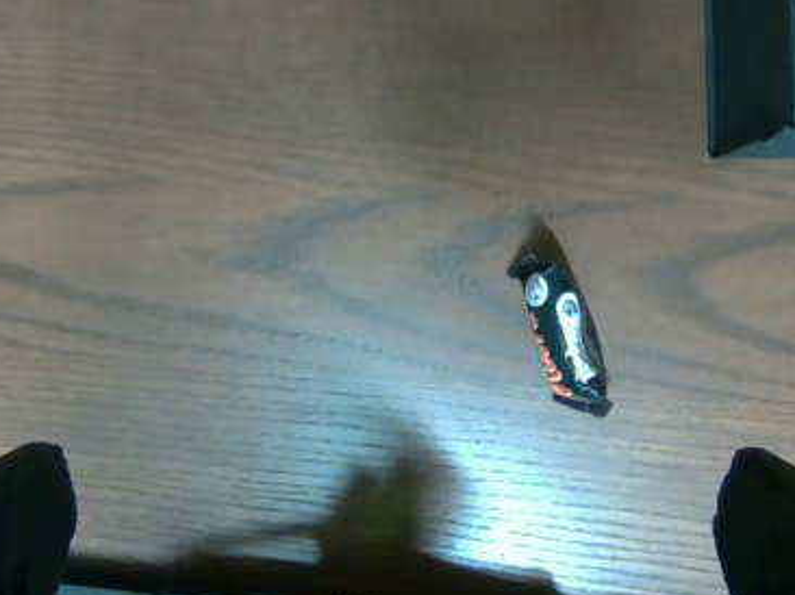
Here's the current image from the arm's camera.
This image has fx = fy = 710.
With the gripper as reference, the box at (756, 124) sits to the right.
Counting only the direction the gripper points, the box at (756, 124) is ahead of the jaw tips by 8.6 in.
